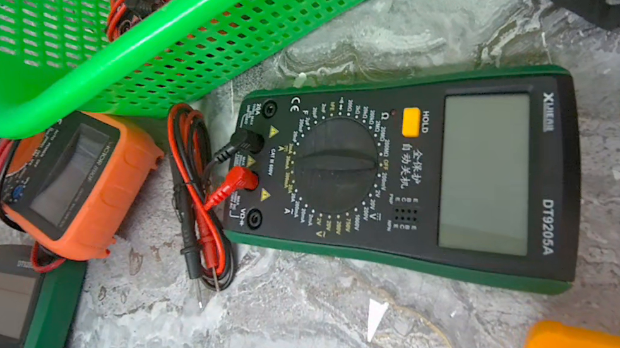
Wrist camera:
If the camera swivels sideways, in which direction, left or right, does the basket located at 38,66 get centred before it is lost?
Answer: left
Which way should the green-edged multimeter located at 425,176 slide to reach the farther side edge of the photo, left or right?
Answer: left
